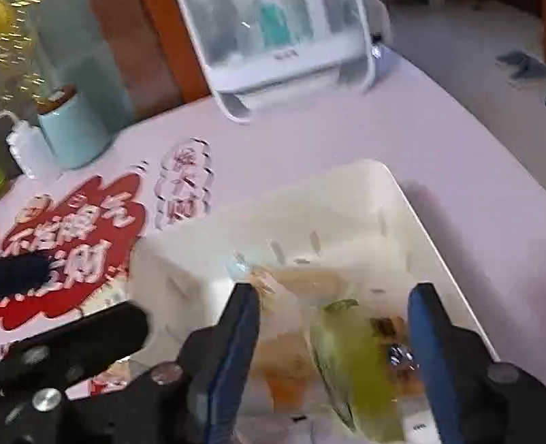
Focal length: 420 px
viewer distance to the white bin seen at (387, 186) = 0.36 m.
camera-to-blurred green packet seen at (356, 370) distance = 0.27 m.
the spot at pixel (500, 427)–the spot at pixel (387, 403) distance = 0.21 m.
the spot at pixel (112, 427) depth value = 0.07 m.
